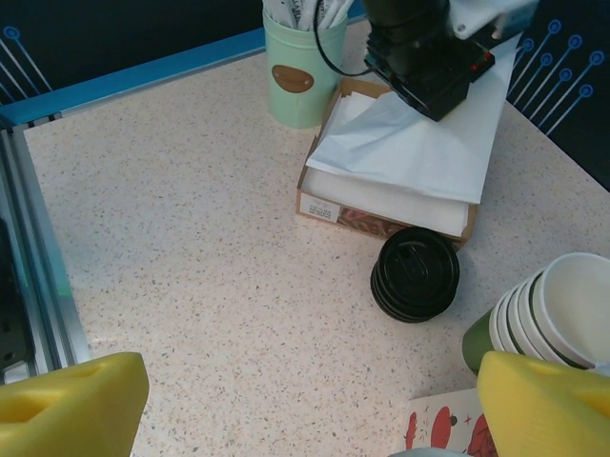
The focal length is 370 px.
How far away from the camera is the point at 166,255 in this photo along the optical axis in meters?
0.456

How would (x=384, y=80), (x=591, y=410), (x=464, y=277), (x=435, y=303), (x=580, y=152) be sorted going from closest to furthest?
(x=591, y=410)
(x=384, y=80)
(x=435, y=303)
(x=464, y=277)
(x=580, y=152)

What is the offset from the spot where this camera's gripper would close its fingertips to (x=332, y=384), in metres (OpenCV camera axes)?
(0.026, 0.127, 0.303)

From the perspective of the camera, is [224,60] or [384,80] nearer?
[384,80]

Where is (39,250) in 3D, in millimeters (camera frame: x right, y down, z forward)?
(-328, 23, 454)

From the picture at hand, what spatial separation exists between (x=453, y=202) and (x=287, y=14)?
30.9 cm

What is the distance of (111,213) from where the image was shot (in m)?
0.480

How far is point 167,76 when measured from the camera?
62.2 cm

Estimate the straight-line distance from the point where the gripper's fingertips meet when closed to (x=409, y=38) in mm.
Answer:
267

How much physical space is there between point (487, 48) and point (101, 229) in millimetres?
467

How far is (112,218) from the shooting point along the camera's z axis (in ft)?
1.566

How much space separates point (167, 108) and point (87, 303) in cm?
31.4

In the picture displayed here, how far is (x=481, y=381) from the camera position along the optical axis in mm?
93

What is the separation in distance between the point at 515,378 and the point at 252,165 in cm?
48.3

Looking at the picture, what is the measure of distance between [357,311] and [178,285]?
21.3 centimetres

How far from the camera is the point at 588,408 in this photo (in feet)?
0.212

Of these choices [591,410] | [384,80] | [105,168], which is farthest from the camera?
[105,168]

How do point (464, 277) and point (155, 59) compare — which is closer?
point (464, 277)

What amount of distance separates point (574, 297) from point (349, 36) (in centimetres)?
58.6

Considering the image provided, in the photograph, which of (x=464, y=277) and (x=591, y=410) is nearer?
(x=591, y=410)

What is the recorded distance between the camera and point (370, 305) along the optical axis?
0.440 meters

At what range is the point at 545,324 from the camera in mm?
261

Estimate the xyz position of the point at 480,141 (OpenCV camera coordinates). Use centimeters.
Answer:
(17.9, -9.4, 38.2)

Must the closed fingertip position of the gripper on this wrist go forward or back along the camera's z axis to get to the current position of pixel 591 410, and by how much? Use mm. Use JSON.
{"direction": "back", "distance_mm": 29}

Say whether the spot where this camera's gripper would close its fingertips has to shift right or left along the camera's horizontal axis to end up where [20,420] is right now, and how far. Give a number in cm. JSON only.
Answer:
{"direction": "left", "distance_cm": 5.7}

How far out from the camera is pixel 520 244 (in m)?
0.489

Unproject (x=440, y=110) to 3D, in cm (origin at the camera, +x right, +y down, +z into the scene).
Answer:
(11.9, -10.8, 33.0)
